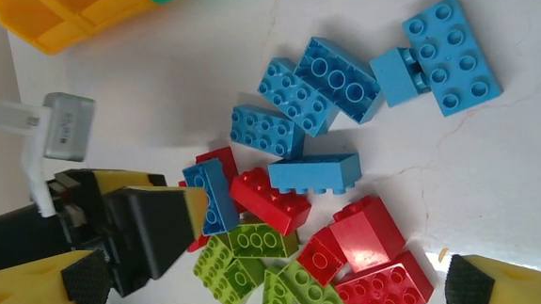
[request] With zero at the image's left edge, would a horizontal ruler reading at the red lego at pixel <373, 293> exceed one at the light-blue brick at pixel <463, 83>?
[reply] no
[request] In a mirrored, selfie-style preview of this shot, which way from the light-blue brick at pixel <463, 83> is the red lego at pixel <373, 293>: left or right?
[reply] right
